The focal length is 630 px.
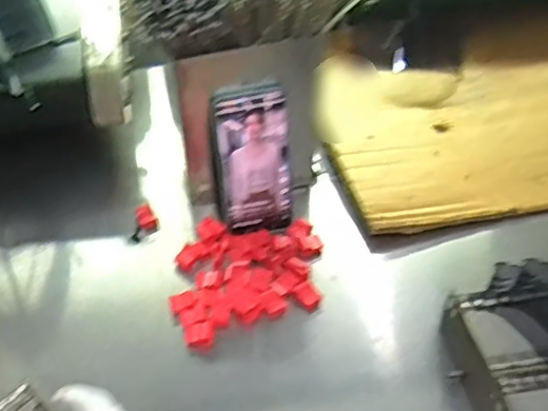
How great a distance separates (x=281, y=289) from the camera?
0.650 metres

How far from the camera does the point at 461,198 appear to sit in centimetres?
76.4

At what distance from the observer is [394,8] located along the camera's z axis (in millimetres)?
971

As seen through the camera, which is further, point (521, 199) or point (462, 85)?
point (462, 85)

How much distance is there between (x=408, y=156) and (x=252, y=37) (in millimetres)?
273

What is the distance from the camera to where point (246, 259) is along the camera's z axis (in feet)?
2.225

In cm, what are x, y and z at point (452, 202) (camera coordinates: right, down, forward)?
(20.3, -0.1, 76.0)

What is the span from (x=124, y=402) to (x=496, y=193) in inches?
42.17

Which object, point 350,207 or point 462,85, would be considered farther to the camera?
point 462,85

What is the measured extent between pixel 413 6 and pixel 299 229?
349 millimetres

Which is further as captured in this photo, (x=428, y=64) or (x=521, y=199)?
(x=428, y=64)

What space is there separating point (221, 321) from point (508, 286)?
0.863 feet

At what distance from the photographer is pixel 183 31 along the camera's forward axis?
0.545m

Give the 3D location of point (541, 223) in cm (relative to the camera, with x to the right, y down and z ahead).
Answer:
(31.1, 2.4, 78.5)

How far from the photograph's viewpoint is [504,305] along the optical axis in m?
0.581

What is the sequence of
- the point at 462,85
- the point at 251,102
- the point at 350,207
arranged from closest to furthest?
1. the point at 251,102
2. the point at 350,207
3. the point at 462,85

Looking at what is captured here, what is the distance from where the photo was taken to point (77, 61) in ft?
2.423

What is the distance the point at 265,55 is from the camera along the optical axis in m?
0.885

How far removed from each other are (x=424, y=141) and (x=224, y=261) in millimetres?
296

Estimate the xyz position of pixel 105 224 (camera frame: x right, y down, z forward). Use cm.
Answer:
(-25.5, 3.0, 93.1)

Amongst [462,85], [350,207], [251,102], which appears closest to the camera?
[251,102]

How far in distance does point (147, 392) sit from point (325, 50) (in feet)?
3.263

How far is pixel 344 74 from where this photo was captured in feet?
2.548
